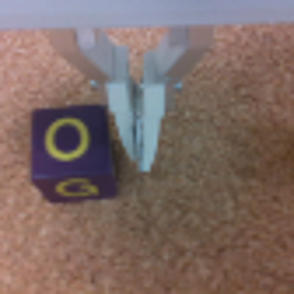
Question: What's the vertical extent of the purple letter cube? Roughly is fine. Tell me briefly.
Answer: I'd say 0.03 m.

